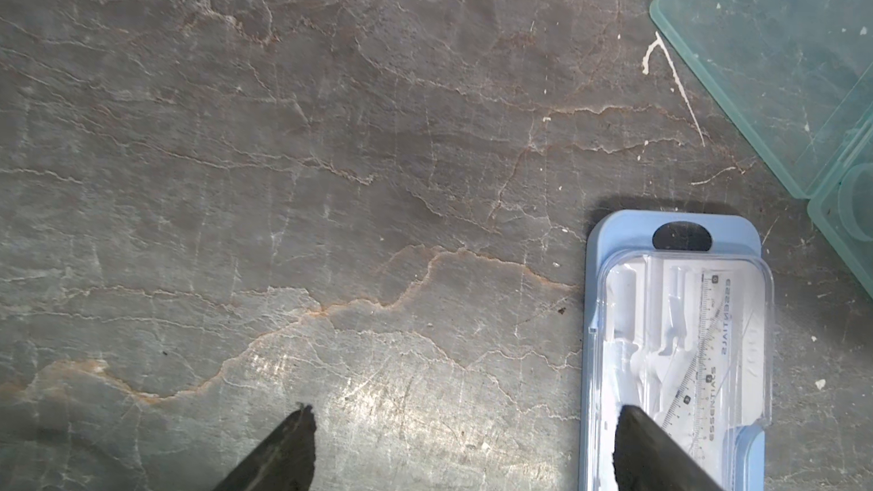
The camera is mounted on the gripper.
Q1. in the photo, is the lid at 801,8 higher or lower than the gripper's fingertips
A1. The lid at 801,8 is higher in the photo.

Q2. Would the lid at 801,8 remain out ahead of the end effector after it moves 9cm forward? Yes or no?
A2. yes

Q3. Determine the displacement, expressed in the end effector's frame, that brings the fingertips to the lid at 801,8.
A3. Move the gripper 21.8cm to the right, 9.0cm up and 21.7cm forward.

